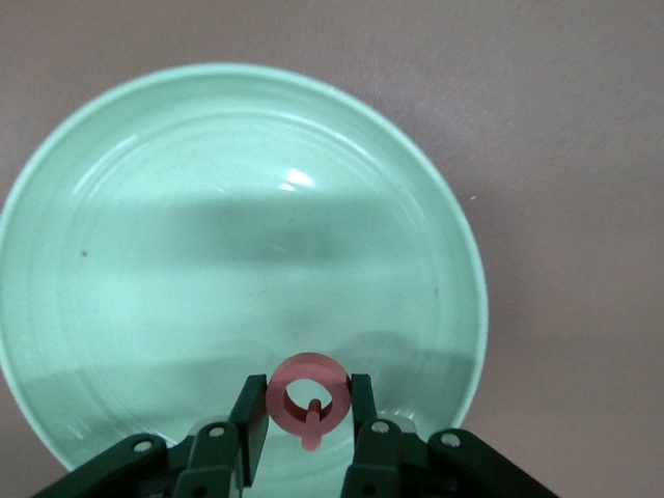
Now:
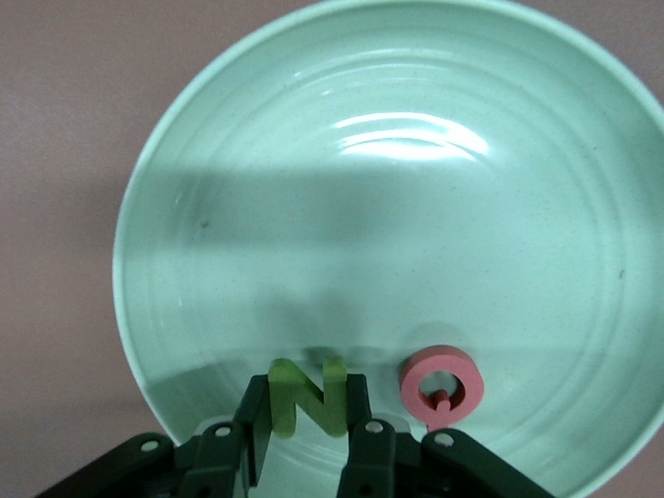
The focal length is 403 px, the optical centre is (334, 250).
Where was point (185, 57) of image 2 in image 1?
[62, 112]
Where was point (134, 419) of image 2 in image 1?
[28, 432]
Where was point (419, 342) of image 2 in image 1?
[275, 354]
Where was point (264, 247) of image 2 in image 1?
[136, 272]
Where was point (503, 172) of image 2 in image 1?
[332, 206]
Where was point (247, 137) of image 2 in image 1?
[115, 179]
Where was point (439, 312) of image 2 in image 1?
[290, 327]
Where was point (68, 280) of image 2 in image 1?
out of view
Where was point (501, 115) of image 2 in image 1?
[325, 159]
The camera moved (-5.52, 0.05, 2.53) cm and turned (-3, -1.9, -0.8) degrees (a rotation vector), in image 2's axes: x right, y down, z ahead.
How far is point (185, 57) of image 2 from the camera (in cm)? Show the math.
In image 1: (62, 112)
Lens distortion: small
Without the rotation = (62, 112) rotated by (3, 1.9, 0.8) degrees = (78, 88)
Disparity in x = 78 - 185 = -107 px
Pixels from centre = 78 - 334 = -256 px
Depth = (focal length * move right - pixels from centre * move ahead) / disparity = (403 * (-5.52) - (-256) * 2.53) / (-107) = (-2224.56 - (-647.68)) / (-107) = -1576.88 / (-107) = 14.7 cm
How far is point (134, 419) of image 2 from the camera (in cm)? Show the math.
In image 1: (28, 432)
Lens distortion: small
Without the rotation = (28, 432) rotated by (3, 1.9, 0.8) degrees = (52, 399)
Disparity in x = 52 - 134 = -82 px
Pixels from centre = 52 - 334 = -282 px
Depth = (focal length * move right - pixels from centre * move ahead) / disparity = (403 * (-5.52) - (-282) * 2.53) / (-82) = (-2224.56 - (-713.46)) / (-82) = -1511.1 / (-82) = 18.4 cm
